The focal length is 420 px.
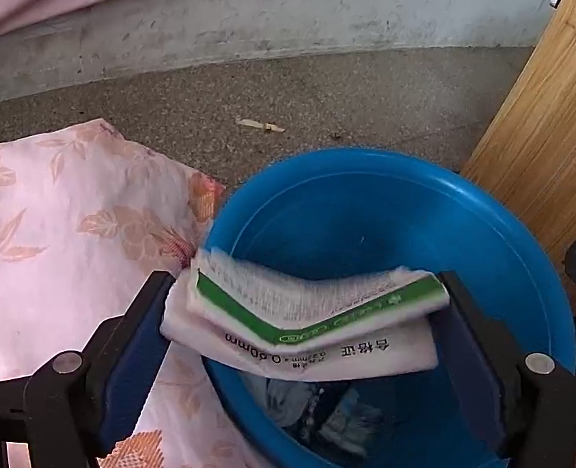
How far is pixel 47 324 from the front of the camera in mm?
177

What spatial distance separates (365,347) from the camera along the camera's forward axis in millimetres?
108

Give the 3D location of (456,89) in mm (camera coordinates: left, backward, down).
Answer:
(-628, -1400, -519)

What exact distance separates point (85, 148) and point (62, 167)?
0.026 meters

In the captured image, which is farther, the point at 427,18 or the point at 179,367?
the point at 427,18

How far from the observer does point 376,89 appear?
1.261 metres

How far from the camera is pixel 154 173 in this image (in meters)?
0.292

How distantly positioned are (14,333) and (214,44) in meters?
1.100

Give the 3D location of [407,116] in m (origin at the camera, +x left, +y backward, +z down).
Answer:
(-0.367, -1.213, -0.353)

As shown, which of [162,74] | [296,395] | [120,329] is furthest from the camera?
[162,74]

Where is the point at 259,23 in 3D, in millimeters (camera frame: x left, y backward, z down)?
(87, -1109, -607)

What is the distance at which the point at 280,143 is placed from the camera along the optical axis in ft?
3.337

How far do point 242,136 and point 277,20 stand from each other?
419 millimetres

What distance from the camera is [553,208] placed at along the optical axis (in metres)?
0.663

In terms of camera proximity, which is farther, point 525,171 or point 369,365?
point 525,171

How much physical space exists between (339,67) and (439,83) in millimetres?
399

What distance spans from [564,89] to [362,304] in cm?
68.4

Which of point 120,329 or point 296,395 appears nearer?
point 120,329

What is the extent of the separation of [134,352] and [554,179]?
0.762 metres

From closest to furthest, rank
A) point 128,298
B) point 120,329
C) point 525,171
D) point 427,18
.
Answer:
point 120,329 → point 128,298 → point 525,171 → point 427,18

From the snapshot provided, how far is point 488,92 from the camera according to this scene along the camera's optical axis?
146.3 centimetres

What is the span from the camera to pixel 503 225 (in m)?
0.325

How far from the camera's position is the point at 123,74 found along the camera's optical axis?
3.375 feet
